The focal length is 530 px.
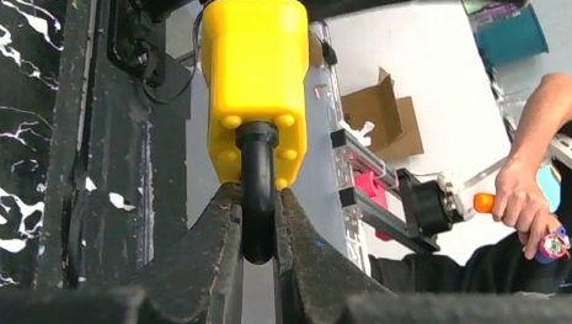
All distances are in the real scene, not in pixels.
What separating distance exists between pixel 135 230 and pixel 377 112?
6.884 ft

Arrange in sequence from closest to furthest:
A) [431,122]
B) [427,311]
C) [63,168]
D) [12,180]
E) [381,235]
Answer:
1. [427,311]
2. [12,180]
3. [63,168]
4. [381,235]
5. [431,122]

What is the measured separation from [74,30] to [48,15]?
0.092 feet

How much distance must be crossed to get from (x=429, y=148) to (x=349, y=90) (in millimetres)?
540

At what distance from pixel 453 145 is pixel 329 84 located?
1.701m

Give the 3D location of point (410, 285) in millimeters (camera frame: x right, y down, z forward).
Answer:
(258, 255, 1136)

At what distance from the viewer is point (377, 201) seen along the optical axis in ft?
3.243

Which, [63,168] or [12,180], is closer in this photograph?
[12,180]

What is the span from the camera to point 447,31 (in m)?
2.724

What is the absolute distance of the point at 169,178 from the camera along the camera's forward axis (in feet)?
1.634

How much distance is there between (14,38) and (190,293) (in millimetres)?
382

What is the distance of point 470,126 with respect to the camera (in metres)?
2.540

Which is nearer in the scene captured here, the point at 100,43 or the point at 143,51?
the point at 100,43

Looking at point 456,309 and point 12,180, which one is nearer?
point 456,309

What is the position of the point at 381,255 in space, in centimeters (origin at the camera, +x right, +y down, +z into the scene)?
(19.7, 19.1, 112.2)

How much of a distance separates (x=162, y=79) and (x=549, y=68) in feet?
8.343

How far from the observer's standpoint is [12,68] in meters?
0.376

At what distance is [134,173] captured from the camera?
0.462 metres

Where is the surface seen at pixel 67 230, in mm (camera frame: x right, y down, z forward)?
(-162, 51, 390)

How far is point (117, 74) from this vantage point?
479mm

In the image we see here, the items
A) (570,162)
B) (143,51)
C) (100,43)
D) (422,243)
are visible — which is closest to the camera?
(100,43)

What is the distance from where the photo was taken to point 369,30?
2.909 metres

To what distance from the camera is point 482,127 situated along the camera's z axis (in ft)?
8.258
